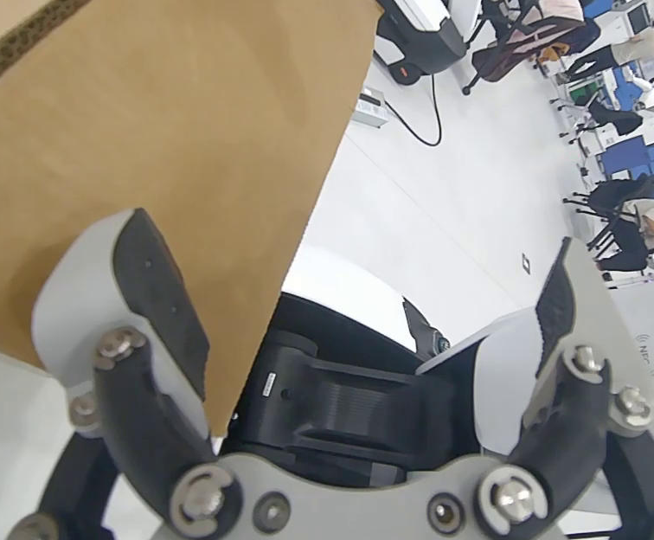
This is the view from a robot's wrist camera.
The spot at x=570, y=216 — depth?
=> It's roughly 3660 mm from the lens.
What depth does the camera see the spot at x=57, y=320 at?
=> Roughly 91 mm.
From the camera, how far is the spot at x=154, y=153?
=> About 133 mm from the camera.
checking depth order, the spot at x=496, y=163 or the spot at x=538, y=134 nearer the camera?
=> The spot at x=496, y=163 is closer.
For my depth test, please say which of the spot at x=275, y=484 and the spot at x=321, y=465 is the farther object.
=> It would be the spot at x=321, y=465.
